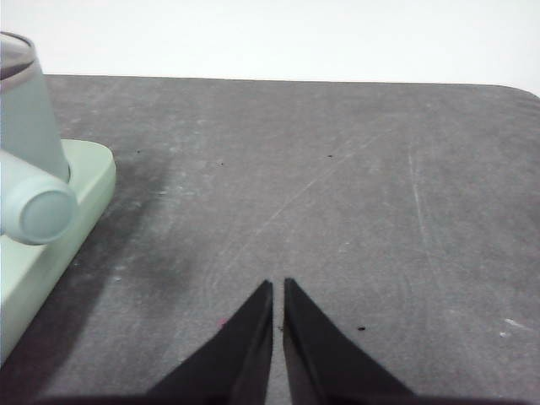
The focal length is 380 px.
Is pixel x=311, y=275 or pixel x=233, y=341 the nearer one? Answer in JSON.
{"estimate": "pixel x=233, y=341"}

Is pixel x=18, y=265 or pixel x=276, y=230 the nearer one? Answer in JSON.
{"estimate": "pixel x=18, y=265"}

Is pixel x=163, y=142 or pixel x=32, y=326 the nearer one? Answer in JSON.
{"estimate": "pixel x=32, y=326"}

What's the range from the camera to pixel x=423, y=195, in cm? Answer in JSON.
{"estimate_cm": 38.2}

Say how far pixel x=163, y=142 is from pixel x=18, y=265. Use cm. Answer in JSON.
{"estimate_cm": 27.8}

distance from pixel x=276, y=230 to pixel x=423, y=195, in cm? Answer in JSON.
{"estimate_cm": 15.9}

